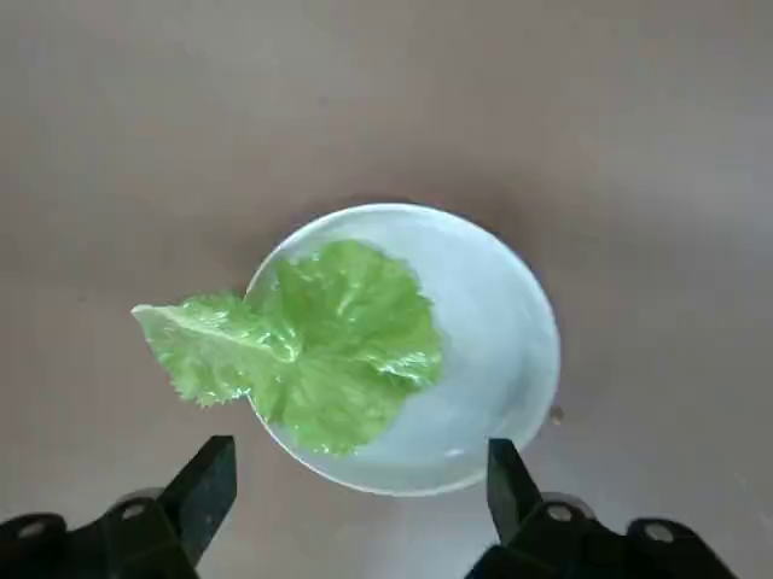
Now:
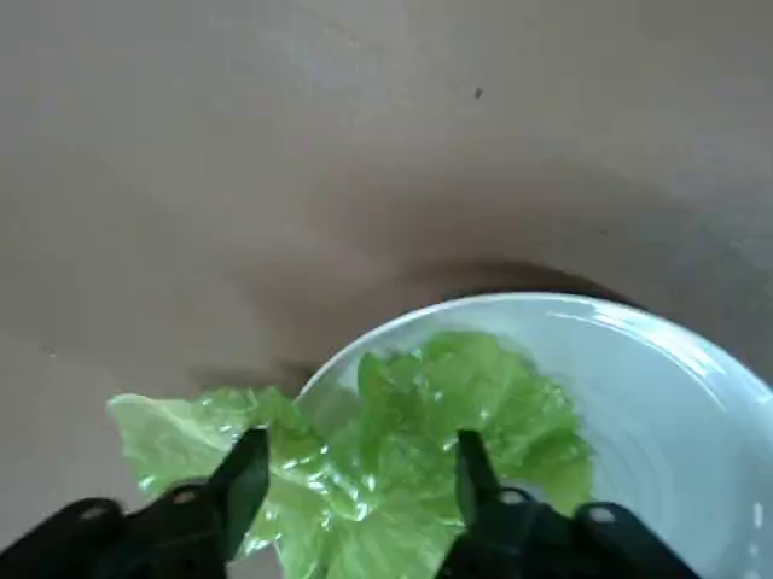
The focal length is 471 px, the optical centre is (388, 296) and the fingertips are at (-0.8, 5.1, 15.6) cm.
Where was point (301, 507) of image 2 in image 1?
[258, 364]
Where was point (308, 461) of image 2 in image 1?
[256, 329]
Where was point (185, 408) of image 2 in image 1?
[175, 310]
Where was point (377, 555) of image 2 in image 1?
[313, 392]
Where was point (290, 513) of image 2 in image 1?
[253, 370]
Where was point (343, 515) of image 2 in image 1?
[283, 359]
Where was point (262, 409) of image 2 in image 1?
[222, 304]
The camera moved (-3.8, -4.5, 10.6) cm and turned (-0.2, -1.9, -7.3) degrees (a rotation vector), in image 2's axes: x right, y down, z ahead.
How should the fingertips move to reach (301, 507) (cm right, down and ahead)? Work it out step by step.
In image 1: (258, 364)
Lens distortion: small
Without the rotation = (258, 364) rotated by (0.2, 1.9, 7.3) degrees = (267, 346)
Disparity in y = 346 - 507 = -161 px
Pixels from centre = 346 - 296 = 50 px
Depth = (focal length * move down - pixels from centre * move ahead) / disparity = (471 * (-4.5) - 50 * 10.6) / (-161) = (-2119.5 - 530) / (-161) = -2649.5 / (-161) = 16.5 cm
Right of the camera = (x - centre x) * depth / focal length = (301 - 388) * 16.5 / 471 = -3.0 cm
Down from the camera = (y - centre y) * depth / focal length = (507 - 296) * 16.5 / 471 = 7.4 cm
From the fingertips = (right, down, depth) - fingertips = (-3.0, 7.4, 16.5) - (-0.8, 5.1, 15.6) = (-2.2, 2.3, 0.9) cm
Between the fingers? no
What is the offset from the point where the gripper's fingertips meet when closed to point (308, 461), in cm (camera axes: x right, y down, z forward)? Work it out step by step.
In image 1: (256, 329)
Lens distortion: small
Without the rotation = (256, 329) rotated by (0.2, 1.9, 7.3) degrees = (270, 311)
Disparity in y = 311 - 461 = -150 px
Pixels from centre = 311 - 296 = 15 px
Depth = (focal length * move down - pixels from centre * move ahead) / disparity = (471 * (-4.5) - 15 * 10.6) / (-150) = (-2119.5 - 159) / (-150) = -2278.5 / (-150) = 15.2 cm
Right of the camera = (x - centre x) * depth / focal length = (308 - 388) * 15.2 / 471 = -2.6 cm
Down from the camera = (y - centre y) * depth / focal length = (461 - 296) * 15.2 / 471 = 5.3 cm
From the fingertips = (right, down, depth) - fingertips = (-2.6, 5.3, 15.2) - (-0.8, 5.1, 15.6) = (-1.8, 0.2, -0.4) cm
Between the fingers? yes
